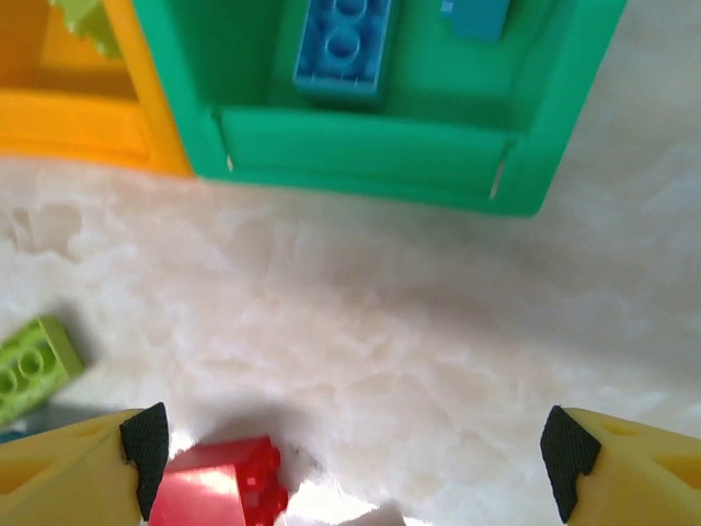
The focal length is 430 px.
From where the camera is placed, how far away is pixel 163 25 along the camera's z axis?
0.117 metres

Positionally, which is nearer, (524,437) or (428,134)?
(428,134)

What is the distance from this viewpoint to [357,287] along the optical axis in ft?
0.578

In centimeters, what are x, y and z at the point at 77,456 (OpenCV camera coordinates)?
(-4.4, 3.0, 6.9)

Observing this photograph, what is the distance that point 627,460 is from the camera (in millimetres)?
67

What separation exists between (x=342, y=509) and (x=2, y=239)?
0.674 feet

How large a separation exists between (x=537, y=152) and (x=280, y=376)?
12.7 cm

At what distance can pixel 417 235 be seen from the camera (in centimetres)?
17.3

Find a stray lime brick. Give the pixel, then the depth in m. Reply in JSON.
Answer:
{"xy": [33, 362], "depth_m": 0.193}

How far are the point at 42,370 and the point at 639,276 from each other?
0.810ft

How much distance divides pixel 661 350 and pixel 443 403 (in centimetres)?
8.1

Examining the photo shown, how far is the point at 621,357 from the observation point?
15.6 cm

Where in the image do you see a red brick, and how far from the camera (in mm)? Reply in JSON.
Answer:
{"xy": [219, 488], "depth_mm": 150}

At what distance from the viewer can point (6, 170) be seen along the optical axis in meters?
0.212

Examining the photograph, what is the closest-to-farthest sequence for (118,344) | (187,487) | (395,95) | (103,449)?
(103,449) → (187,487) → (395,95) → (118,344)

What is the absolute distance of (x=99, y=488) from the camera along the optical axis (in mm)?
71

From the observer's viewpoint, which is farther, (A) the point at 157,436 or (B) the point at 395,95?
(B) the point at 395,95

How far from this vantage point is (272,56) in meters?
0.181

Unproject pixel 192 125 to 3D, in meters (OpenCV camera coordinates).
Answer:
(-0.052, -0.046, 0.140)
